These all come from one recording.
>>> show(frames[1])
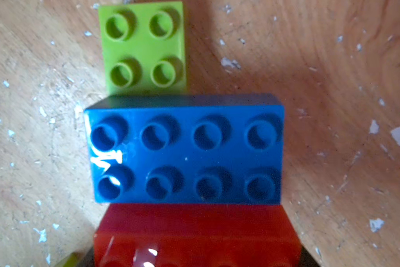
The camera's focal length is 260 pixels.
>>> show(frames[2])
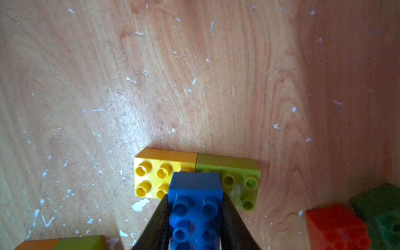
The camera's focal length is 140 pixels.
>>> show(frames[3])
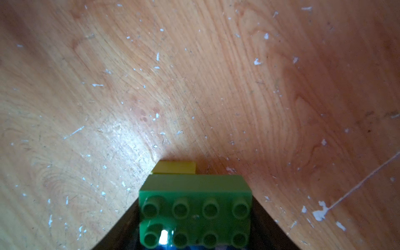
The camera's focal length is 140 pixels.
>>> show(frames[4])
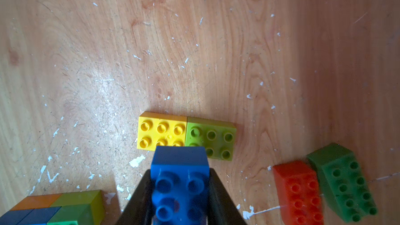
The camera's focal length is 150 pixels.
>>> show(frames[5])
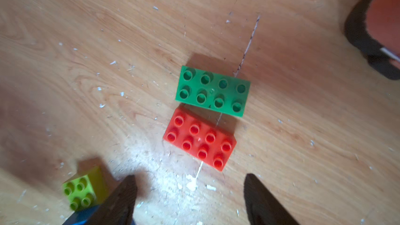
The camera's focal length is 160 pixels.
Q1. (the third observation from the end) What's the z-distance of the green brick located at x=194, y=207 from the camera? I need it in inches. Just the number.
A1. 2.9

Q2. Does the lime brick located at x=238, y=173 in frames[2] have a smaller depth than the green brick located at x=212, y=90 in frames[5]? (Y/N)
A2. Y

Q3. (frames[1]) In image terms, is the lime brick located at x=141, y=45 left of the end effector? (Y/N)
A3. Y

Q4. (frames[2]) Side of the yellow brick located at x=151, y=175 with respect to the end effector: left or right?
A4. left

